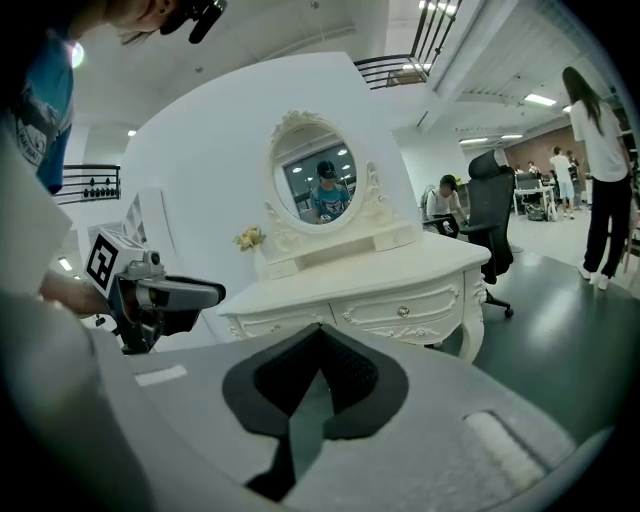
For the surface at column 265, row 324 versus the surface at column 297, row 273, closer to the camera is the surface at column 265, row 324.
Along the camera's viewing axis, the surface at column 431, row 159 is 252.9 cm out.
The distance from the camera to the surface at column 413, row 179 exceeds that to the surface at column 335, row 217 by 196.8 cm.
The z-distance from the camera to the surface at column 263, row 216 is 83.8 cm.
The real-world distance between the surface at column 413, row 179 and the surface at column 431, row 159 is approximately 66.7 cm.
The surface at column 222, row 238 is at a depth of 95.0 cm.
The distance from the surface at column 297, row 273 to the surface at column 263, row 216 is 40.0 cm.
